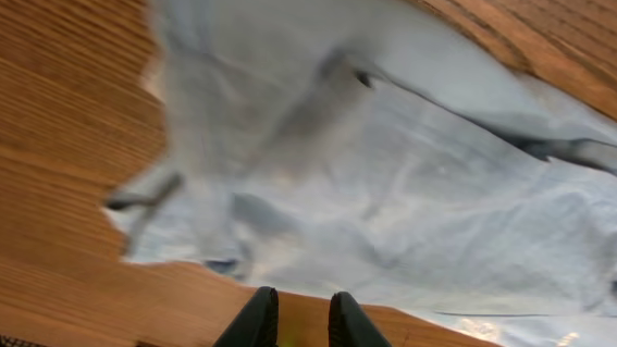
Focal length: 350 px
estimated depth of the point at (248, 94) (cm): 15.8
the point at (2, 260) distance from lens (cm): 25.1
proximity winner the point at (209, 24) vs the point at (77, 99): point at (209, 24)
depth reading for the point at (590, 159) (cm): 16.7
